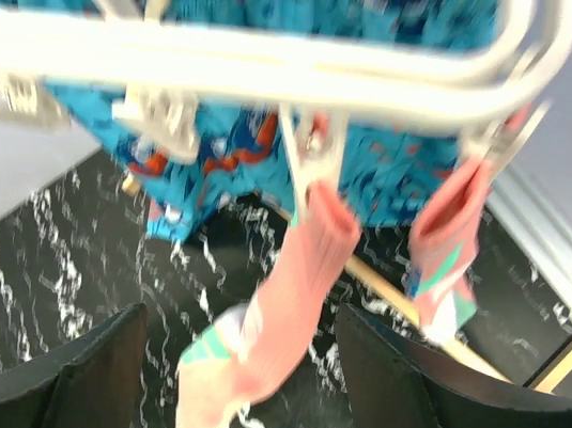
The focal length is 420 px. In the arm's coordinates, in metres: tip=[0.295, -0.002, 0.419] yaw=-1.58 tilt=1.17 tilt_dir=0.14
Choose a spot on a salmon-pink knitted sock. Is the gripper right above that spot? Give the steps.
Salmon-pink knitted sock: at (236, 365)
Spot straight below the gripper: (307, 340)
Gap right in the picture: about -0.060 m
Gap up in the picture: about -0.013 m
Picture right, in the arm's axes = (cos(yaw), sin(yaw)) = (cos(-1.58), sin(-1.58)) = (-0.009, -1.000)
Picture up, in the arm's axes = (-sin(yaw), cos(yaw)) = (1.000, -0.009)
Move = gap right * picture right + gap up * picture up = -0.060 * (-0.009, -1.000) + (-0.013) * (1.000, -0.009) = (-0.012, 0.060) m
Goal = tip + move = (0.295, -0.002) + (-0.012, 0.060) = (0.283, 0.058) m
Distance to move = sqrt((-0.012)^2 + 0.060^2) = 0.061 m
Lined up (within 0.02 m)? 0.061 >= 0.02, so no
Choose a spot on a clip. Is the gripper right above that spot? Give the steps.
Clip: at (18, 101)
Spot straight below the gripper: (307, 340)
Gap right in the picture: about -0.095 m
Gap up in the picture: about 0.097 m
Picture right, in the arm's axes = (cos(yaw), sin(yaw)) = (cos(-1.58), sin(-1.58)) = (-0.009, -1.000)
Picture up, in the arm's axes = (-sin(yaw), cos(yaw)) = (1.000, -0.009)
Move = gap right * picture right + gap up * picture up = -0.095 * (-0.009, -1.000) + 0.097 * (1.000, -0.009) = (0.098, 0.094) m
Goal = tip + move = (0.295, -0.002) + (0.098, 0.094) = (0.393, 0.092) m
Distance to move = sqrt(0.098^2 + 0.094^2) = 0.136 m
Lined up (within 0.02 m)? 0.136 >= 0.02, so no
